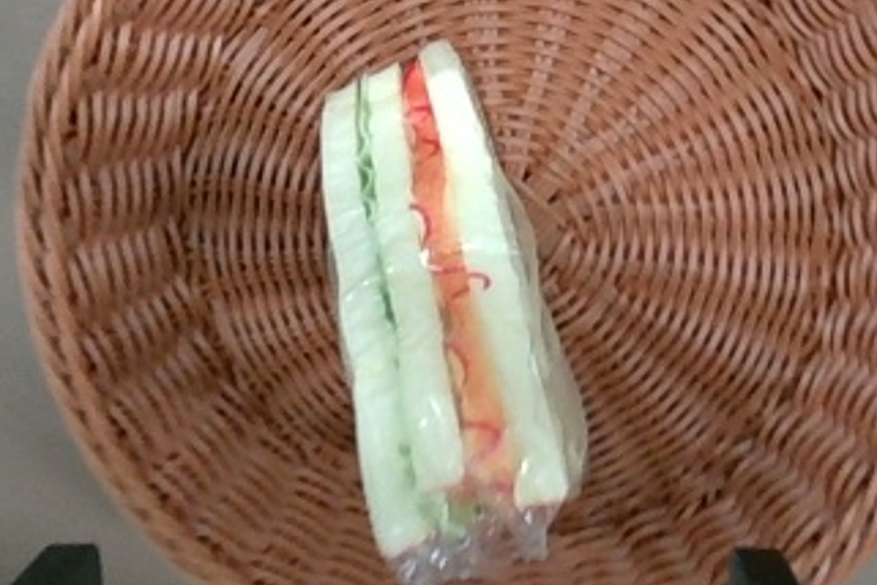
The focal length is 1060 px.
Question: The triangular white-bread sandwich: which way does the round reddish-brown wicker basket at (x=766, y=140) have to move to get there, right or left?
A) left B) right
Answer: A) left

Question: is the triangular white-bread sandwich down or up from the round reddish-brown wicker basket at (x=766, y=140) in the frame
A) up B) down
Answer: B) down

